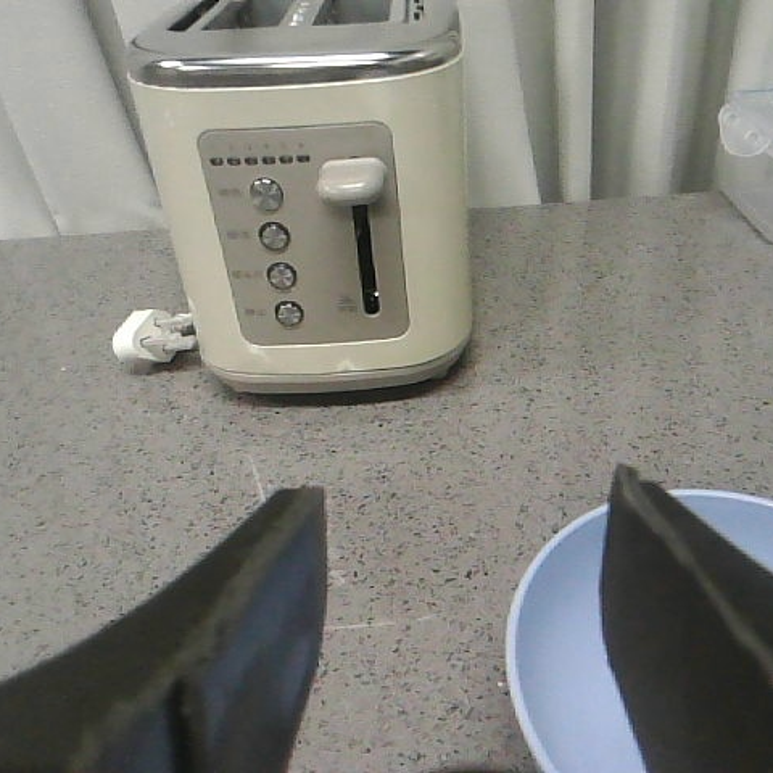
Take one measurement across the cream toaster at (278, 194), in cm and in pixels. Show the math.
Actual size ≈ 13.9 cm
Edges: (162, 199), (464, 187)
Size in pixels = √((464 - 162)² + (199 - 187)²) = 302 px
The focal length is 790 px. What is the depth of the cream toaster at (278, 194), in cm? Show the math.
Distance from the camera = focal length × actual size / size in pixels = 790 × 13.9 / 302 = 36.4 cm
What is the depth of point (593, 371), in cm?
44.2
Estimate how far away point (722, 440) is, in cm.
39.1
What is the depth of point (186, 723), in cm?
7.0
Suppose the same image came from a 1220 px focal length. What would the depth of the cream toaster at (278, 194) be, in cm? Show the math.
Distance from the camera = focal length × actual size / size in pixels = 1220 × 13.9 / 302 = 56.2 cm
